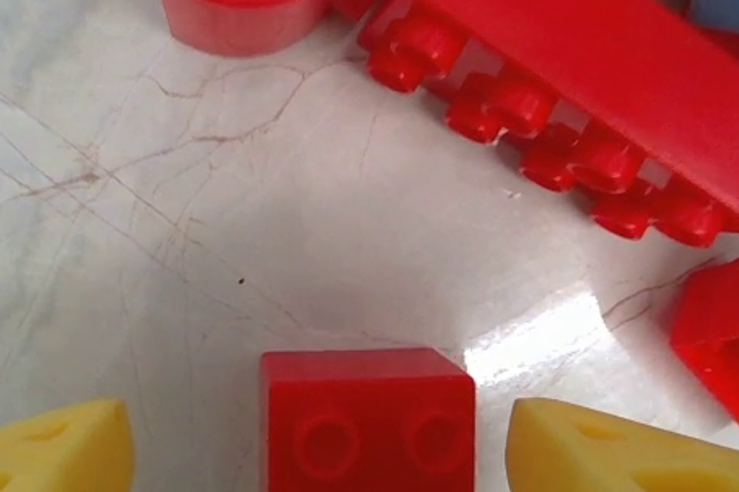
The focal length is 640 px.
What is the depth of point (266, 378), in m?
0.097
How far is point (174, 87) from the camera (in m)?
0.108
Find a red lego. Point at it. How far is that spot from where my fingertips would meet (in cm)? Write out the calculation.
Where the fingertips would meet: pixel (320, 433), depth ~ 9.3 cm
Red lego: pixel (368, 456), depth ~ 9.0 cm
Ahead = object depth - fingertip depth = 9.0 - 9.3 = -0.3 cm
Right of the fingertips ~ 0.7 cm
Down from the fingertips ~ 0.2 cm
Distance = sqrt(ahead**2 + right**2 + down**2) = sqrt((-0.3)**2 + 0.7**2 + 0.2**2) = 0.8 cm
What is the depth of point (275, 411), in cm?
8.9
